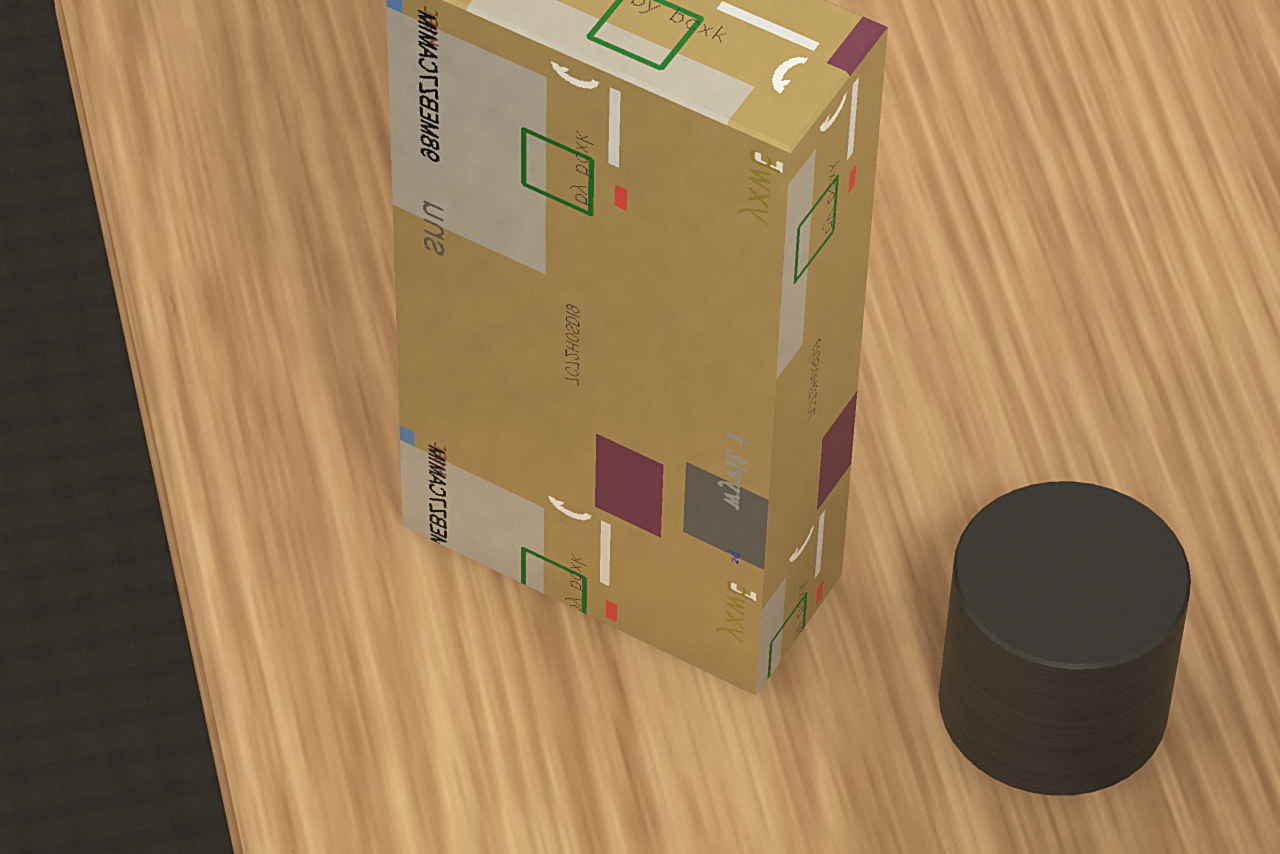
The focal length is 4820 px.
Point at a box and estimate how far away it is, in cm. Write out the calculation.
Location: (636, 302)
Opposite edges: (397, 348), (860, 348)
Span in pixels = 860 - 397 = 463 px
Real span ≈ 9.5 cm
Depth = focal length × real span / span in pixels = 4820 × 9.5 / 463 = 98.9 cm
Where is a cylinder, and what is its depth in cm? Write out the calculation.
Location: (1063, 637)
Opposite edges: (1044, 794), (1083, 483)
Span in pixels = √((1083 - 1044)² + (794 - 483)²) = 313 px
Real span ≈ 6.4 cm
Depth = focal length × real span / span in pixels = 4820 × 6.4 / 313 = 98.6 cm
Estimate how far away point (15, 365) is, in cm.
202.6
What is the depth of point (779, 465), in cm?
94.2
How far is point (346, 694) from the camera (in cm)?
99.5
